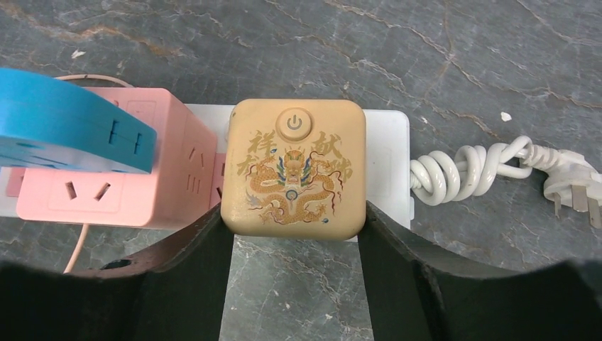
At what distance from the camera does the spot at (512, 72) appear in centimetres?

21.5

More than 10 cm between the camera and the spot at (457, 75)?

Yep

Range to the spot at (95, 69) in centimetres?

23.8

